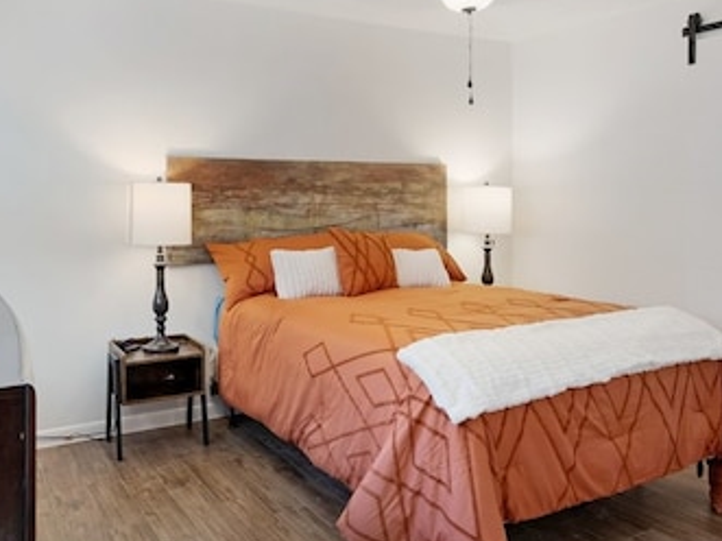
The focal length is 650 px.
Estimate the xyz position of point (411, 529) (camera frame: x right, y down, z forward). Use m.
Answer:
(0.14, 0.79, 2.16)

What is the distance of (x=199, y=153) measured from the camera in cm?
359

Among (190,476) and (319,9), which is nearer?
(190,476)

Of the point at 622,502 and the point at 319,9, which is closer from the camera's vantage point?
the point at 622,502

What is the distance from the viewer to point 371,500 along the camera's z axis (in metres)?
2.21

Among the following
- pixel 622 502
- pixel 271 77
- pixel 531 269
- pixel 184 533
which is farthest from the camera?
pixel 531 269

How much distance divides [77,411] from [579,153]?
11.4ft

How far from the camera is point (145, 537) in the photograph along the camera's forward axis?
2.48 meters

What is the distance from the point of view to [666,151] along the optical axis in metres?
4.02

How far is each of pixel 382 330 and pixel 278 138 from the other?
5.57 feet

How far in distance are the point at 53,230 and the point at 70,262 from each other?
0.19 metres

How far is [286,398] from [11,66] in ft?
6.89

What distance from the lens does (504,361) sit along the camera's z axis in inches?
88.9

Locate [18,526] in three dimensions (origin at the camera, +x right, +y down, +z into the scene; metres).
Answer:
(-0.56, 0.41, 1.05)

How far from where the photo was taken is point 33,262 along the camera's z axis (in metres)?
3.14

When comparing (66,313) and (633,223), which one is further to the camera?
(633,223)

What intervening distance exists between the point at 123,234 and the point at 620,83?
3.16 m

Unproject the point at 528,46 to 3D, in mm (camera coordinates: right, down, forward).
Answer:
(1203, -1642, 4796)

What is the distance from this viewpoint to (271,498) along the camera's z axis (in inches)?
112

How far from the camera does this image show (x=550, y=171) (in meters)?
4.72

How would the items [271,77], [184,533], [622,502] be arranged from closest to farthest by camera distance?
[184,533], [622,502], [271,77]

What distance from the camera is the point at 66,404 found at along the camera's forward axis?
10.9 ft

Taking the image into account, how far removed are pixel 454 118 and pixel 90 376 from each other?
2938mm
